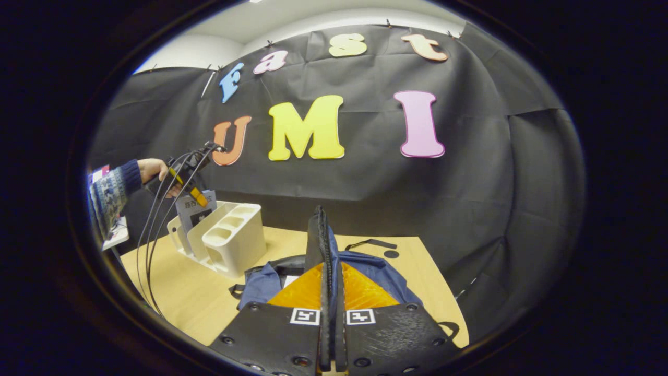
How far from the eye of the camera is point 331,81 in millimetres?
568

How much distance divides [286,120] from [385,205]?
0.591 m

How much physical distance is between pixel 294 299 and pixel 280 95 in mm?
895

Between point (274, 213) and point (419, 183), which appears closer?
point (419, 183)

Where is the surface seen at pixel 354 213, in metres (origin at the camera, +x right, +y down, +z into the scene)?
(0.095, 0.044, 0.677)

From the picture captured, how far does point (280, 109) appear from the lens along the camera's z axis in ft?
2.186

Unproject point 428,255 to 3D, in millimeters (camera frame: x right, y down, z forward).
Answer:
(359, 213, 533)

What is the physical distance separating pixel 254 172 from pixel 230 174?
19.0cm

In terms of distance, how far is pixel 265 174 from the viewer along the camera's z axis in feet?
2.475

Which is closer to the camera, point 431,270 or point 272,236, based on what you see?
point 431,270

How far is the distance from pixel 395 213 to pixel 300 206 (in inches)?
15.63

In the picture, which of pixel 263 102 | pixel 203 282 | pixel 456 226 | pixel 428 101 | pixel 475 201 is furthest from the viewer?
pixel 263 102

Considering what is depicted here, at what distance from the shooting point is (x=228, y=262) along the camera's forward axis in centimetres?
38.8

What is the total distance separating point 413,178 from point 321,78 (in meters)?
0.636

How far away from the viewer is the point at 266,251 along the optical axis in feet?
1.945

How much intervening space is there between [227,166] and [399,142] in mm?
867

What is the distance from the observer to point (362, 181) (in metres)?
0.621

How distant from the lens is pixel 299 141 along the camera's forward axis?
2.206ft

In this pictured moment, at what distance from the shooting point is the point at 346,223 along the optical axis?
709 mm

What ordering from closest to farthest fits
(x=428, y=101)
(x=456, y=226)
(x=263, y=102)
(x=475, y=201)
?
(x=428, y=101), (x=475, y=201), (x=456, y=226), (x=263, y=102)

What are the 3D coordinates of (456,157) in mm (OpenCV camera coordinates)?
(463, -193, 485)

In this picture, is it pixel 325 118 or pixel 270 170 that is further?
pixel 270 170

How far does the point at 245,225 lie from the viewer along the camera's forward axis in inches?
17.86
